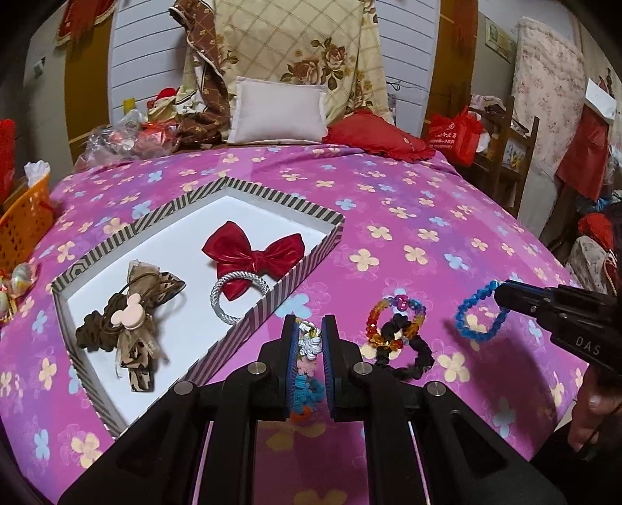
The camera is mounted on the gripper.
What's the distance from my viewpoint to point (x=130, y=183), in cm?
45.1 centimeters.
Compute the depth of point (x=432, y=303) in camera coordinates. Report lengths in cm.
25.1 centimeters.
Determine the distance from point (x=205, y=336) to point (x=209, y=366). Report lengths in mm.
45 millimeters.
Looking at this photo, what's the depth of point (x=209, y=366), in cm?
15.6 centimeters.
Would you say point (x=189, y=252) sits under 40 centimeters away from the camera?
Yes.
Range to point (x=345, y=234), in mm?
341 millimeters.
